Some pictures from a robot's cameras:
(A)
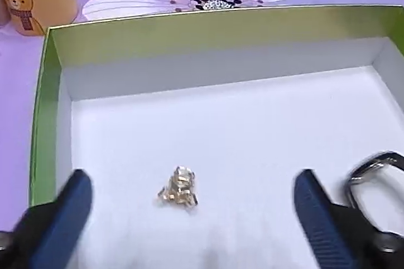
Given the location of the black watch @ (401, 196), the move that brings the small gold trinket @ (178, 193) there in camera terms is 160 mm right, 18 mm down and 14 mm forward.
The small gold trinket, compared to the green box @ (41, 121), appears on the right side in the image.
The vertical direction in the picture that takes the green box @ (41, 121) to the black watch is down.
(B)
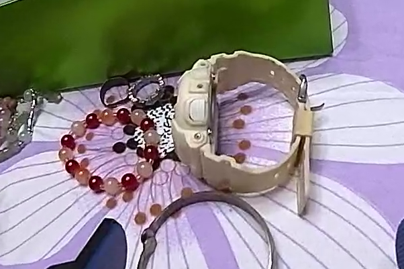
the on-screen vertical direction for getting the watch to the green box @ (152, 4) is up
